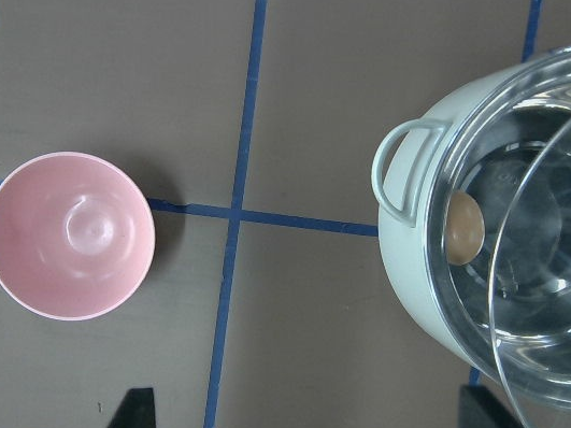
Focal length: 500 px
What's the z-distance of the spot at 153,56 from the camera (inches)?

17.2

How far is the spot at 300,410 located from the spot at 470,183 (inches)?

10.0

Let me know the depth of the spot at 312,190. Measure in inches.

17.8

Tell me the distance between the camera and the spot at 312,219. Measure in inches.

17.8

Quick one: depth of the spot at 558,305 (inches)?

16.5

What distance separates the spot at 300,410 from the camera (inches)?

18.2

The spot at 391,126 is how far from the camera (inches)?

17.8

